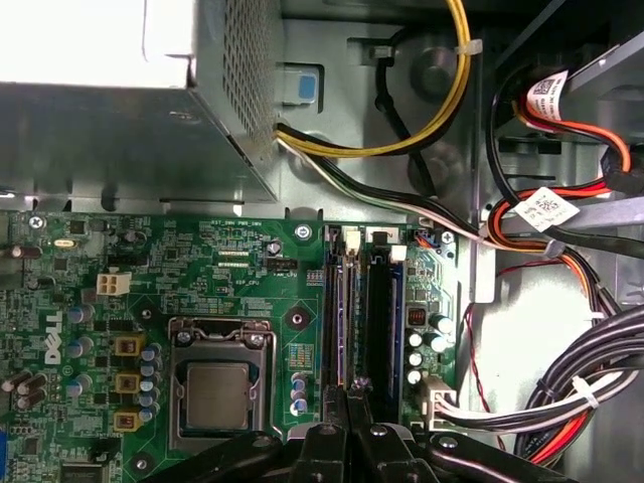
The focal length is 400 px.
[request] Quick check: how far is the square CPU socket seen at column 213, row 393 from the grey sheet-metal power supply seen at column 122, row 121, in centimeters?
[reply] Around 15.2 centimeters.
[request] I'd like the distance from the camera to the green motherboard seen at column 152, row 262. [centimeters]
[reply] Somewhere near 20.0 centimeters.
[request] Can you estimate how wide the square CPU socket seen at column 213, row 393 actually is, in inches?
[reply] Probably around 1.2 inches.
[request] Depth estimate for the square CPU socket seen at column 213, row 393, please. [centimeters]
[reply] I'd say 19.3 centimeters.
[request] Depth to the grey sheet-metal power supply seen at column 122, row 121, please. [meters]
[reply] It's about 0.075 meters away.
